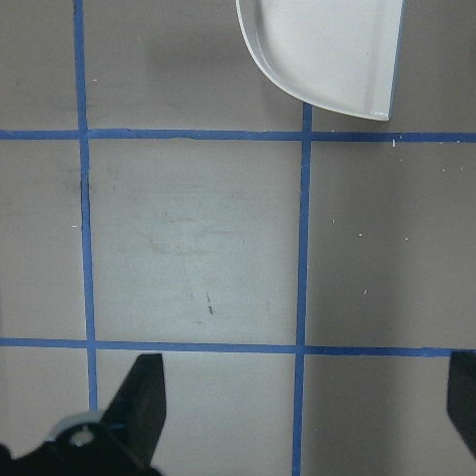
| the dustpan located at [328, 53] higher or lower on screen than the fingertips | higher |
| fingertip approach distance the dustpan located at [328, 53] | 14.5 inches |
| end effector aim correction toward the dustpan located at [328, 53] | 1.5 inches right; 6.3 inches up |
